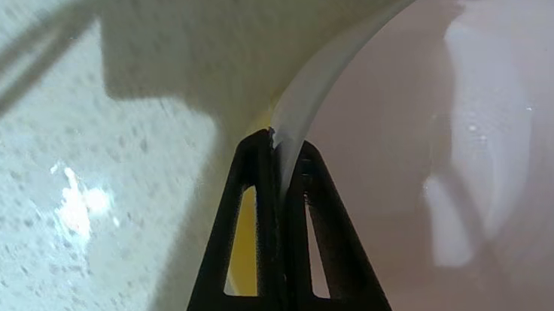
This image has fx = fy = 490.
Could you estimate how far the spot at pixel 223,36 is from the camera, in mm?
204

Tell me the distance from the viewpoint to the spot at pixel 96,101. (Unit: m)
0.197

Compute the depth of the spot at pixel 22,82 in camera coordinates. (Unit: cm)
18.6

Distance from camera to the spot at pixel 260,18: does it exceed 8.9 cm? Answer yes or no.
yes

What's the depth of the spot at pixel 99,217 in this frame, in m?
0.210

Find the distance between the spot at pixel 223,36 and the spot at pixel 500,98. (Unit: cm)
10.8

